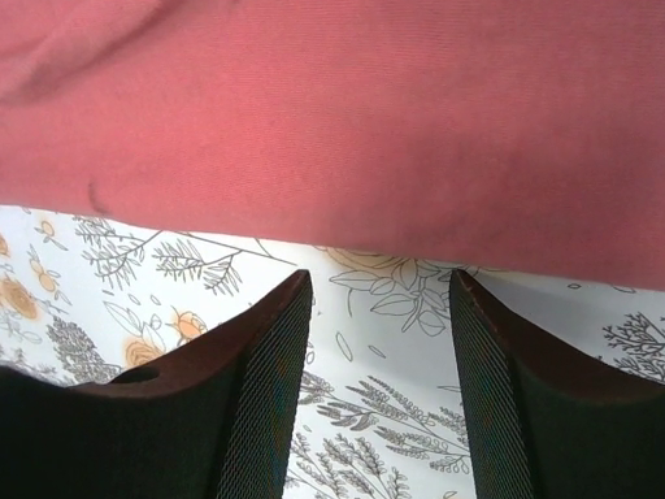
So if I just push forward from here, do I pass within 3.2cm of the red cloth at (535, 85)? Reply YES or NO. -> NO
How much more forward travel do the fingers need to be level with the red cloth? Give it in cm. -> 1.3cm
